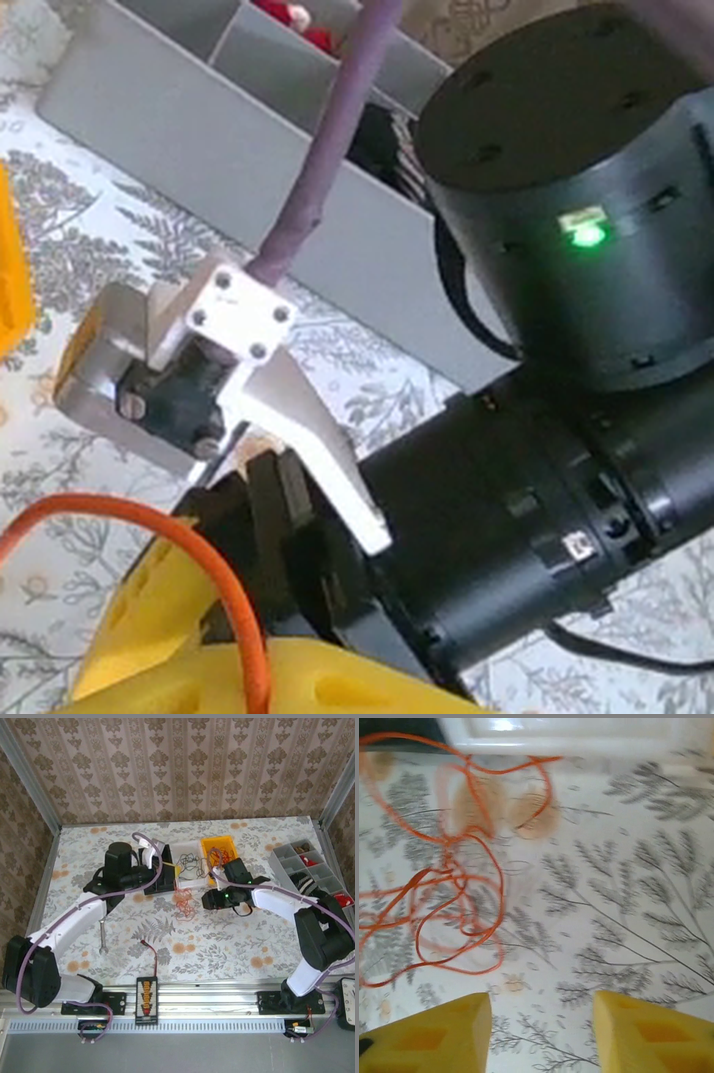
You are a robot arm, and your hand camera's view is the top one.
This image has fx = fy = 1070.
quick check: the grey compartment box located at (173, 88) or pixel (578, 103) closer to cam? Pixel (578, 103) sits closer.
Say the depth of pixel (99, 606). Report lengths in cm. That's 37.9 cm.
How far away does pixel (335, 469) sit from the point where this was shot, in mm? I'd estimate 239 mm.
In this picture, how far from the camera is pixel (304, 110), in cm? Its depth is about 56.2 cm.
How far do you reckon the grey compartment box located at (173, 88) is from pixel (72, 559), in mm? My estimate is 227 mm.
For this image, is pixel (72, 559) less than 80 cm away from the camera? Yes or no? Yes
